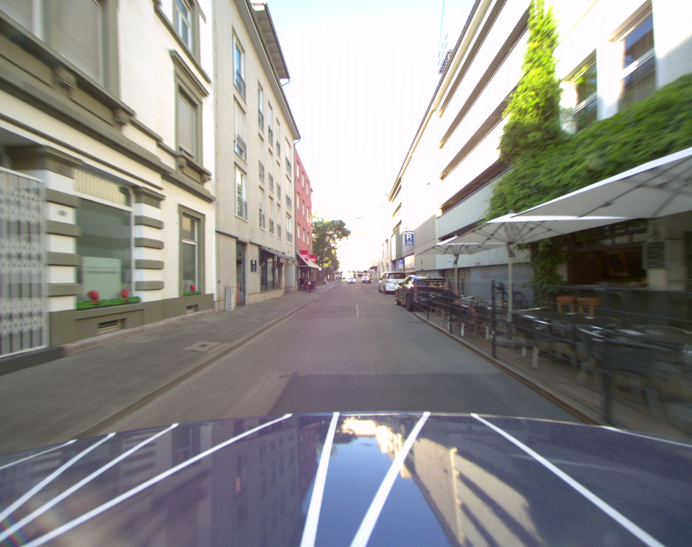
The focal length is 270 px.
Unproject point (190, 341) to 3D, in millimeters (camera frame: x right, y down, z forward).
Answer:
(-3839, 1655, 6411)

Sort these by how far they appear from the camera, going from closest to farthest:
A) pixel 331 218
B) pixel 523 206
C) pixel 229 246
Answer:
pixel 523 206, pixel 229 246, pixel 331 218

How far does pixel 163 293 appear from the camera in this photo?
728 cm

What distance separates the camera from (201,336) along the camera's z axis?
6936 millimetres

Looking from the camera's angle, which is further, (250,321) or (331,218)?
(331,218)

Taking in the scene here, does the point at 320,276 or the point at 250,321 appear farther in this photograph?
the point at 320,276

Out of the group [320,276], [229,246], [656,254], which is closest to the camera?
[656,254]

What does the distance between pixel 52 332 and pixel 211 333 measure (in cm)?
326

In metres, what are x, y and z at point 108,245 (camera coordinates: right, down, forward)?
(-5.31, -0.61, 5.80)

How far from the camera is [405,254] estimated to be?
33.9 meters

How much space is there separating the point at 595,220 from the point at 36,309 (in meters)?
8.53

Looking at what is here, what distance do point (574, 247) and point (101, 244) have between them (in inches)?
497

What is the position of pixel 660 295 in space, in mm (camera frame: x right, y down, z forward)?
(6767, 473, 6033)

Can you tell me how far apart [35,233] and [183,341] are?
3309 mm

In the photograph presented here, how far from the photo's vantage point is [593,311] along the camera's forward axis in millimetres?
7488

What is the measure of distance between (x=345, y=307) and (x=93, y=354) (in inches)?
417

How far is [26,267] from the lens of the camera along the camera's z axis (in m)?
4.14

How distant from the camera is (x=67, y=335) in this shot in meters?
4.57

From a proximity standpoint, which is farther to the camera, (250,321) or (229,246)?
(229,246)

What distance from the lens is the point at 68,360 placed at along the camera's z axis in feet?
14.8

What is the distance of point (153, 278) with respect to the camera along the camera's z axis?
6.71 metres

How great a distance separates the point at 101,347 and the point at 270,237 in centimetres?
1208

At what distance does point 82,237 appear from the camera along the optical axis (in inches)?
200
